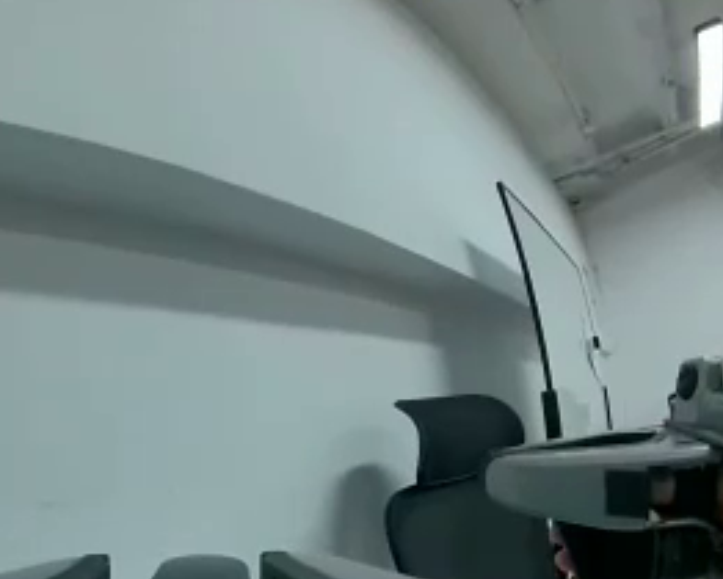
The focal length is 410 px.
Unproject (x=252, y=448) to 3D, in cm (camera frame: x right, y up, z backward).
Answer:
(-16.6, -26.1, -64.4)

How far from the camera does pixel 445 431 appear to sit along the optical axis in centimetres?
76.9

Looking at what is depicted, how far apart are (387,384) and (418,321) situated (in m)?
0.27

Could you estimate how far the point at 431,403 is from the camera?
82.1cm

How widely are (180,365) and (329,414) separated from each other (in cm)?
34.9

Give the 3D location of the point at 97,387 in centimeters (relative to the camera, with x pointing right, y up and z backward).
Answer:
(-33.8, -12.7, -46.2)

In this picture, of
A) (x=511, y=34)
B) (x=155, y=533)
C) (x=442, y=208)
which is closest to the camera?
(x=155, y=533)

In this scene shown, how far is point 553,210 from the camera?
3353mm

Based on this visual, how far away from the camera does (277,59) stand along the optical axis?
811 millimetres

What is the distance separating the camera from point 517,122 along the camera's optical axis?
328.2 cm

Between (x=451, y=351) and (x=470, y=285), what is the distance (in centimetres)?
21.5

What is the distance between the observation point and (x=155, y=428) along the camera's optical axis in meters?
0.51

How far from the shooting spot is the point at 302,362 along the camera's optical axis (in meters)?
0.81

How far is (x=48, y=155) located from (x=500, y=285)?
52.88 inches

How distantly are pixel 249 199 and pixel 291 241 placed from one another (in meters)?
0.18

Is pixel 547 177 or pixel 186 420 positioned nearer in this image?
pixel 186 420

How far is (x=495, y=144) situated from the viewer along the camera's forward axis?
2.31 metres

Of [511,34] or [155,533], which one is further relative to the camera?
[511,34]

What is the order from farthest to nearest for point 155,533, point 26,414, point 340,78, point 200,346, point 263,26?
point 340,78 > point 263,26 > point 200,346 > point 155,533 > point 26,414

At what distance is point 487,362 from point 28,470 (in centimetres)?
152.0

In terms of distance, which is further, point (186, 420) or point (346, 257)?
point (346, 257)

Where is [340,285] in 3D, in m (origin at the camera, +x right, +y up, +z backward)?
(-0.045, 0.010, -0.989)

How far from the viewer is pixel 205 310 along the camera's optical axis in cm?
65.7
